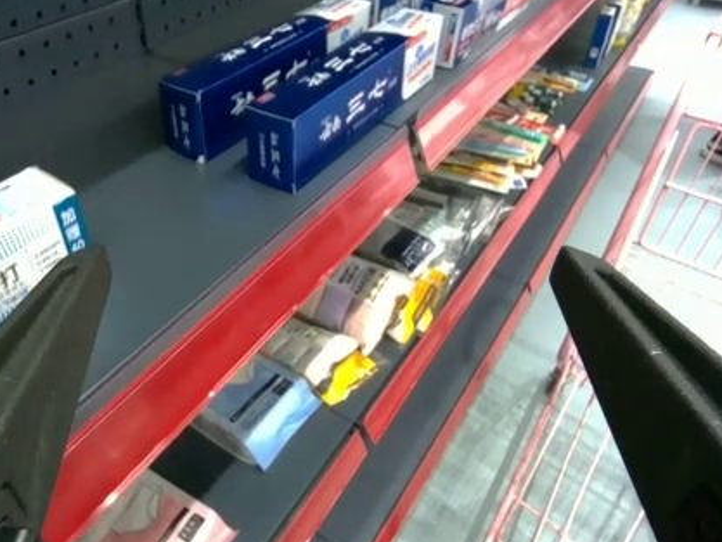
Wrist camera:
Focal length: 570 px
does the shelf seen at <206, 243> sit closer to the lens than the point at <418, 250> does yes
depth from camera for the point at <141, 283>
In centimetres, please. It's 30.7 centimetres away.
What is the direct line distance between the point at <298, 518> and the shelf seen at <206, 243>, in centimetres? 44.0 centimetres or so.
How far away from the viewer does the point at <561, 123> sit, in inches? Maybe 54.1 inches.
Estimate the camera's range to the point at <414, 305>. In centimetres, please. Close to 85.7 centimetres.
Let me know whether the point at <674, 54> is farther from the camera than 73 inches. yes
